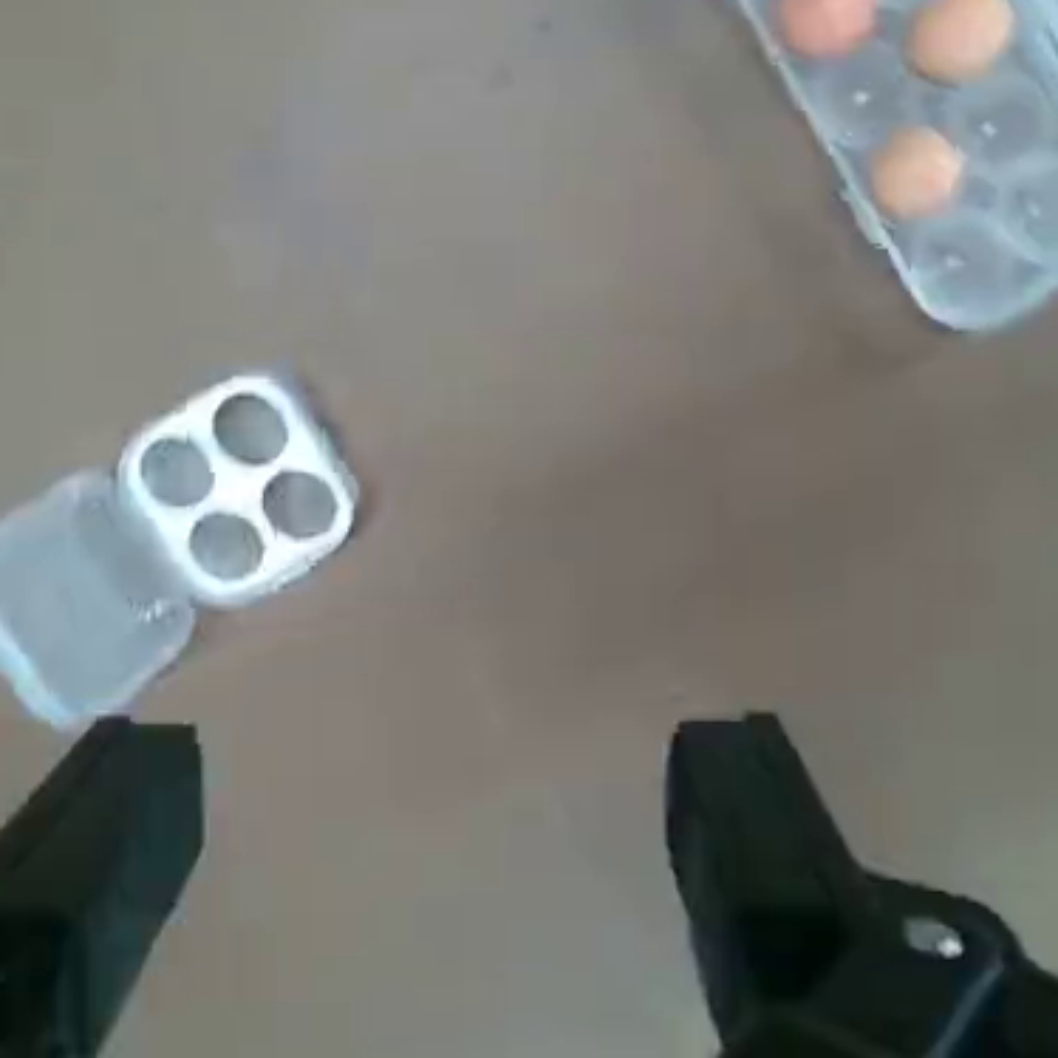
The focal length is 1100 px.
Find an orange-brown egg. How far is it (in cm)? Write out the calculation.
Position in the image: (827, 12)
Edges: (776, 9), (878, 9)
Span in the image = 878 - 776 = 102 px
Physical span: about 4.7 cm
Depth = focal length * physical span / span in the image = 1100 * 4.7 / 102 = 50.7 cm
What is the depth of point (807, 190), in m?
0.555
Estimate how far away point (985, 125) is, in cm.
52.9
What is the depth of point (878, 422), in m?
0.579
